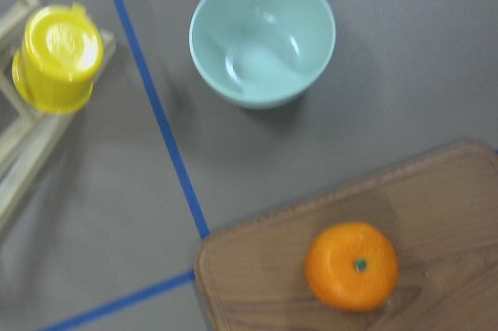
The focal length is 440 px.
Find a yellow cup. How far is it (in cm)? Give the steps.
Position in the image: (62, 55)
Endpoints: (20, 44), (98, 71)
Size in the image = √((98 - 20)² + (71 - 44)²) = 83 px
Real size ≈ 6.7 cm
Depth = focal length · real size / size in the image = 440 · 6.7 / 83 = 35.5 cm
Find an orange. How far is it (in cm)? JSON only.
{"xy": [353, 266], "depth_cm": 34.6}
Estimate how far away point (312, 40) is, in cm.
43.1
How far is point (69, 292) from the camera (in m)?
0.430
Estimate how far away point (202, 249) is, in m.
0.415
